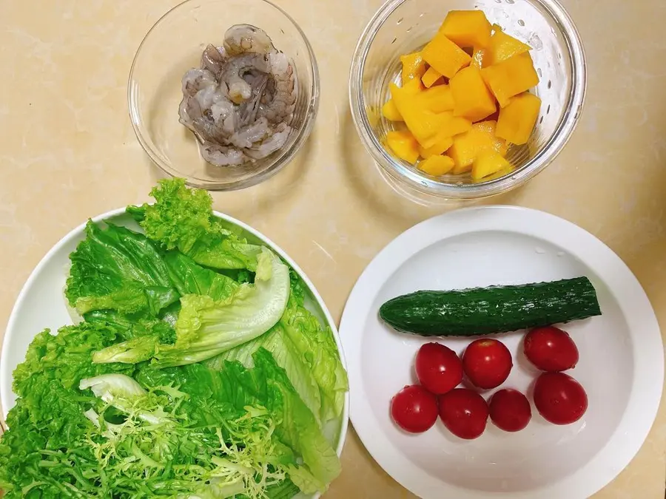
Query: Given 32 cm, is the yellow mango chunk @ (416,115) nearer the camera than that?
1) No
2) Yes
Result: 1
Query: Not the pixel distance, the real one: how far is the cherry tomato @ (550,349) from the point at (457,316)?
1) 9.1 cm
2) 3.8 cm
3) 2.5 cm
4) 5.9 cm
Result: 4
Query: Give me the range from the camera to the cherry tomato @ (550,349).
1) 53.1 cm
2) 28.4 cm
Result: 1
